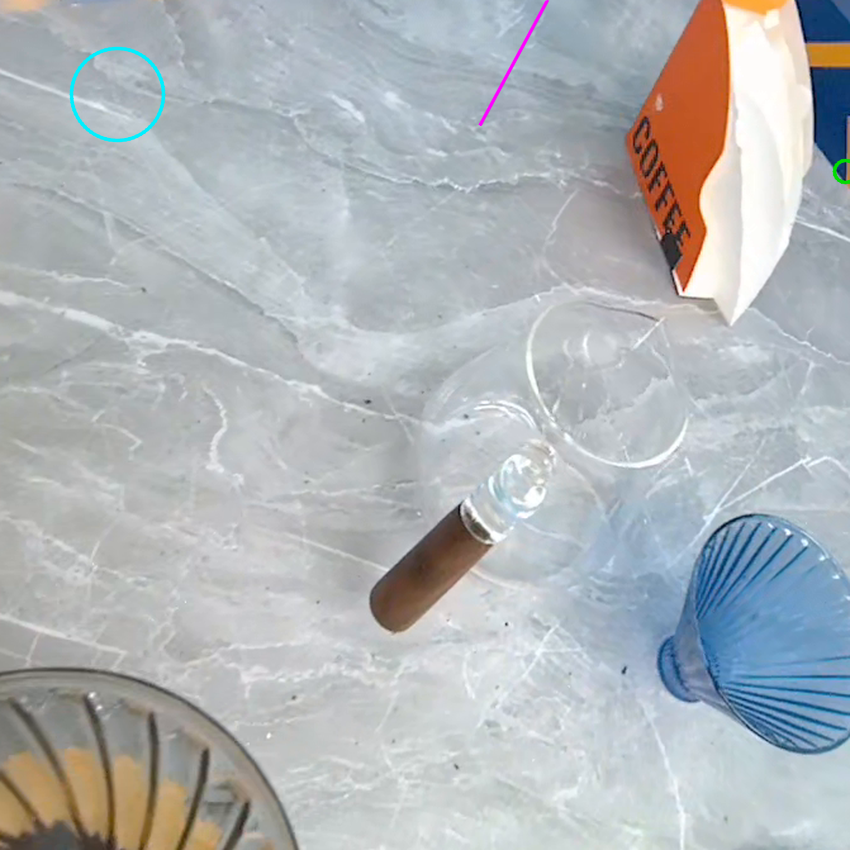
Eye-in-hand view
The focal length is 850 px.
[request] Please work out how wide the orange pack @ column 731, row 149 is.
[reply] 115 mm
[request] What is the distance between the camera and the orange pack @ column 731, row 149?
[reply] 496 mm
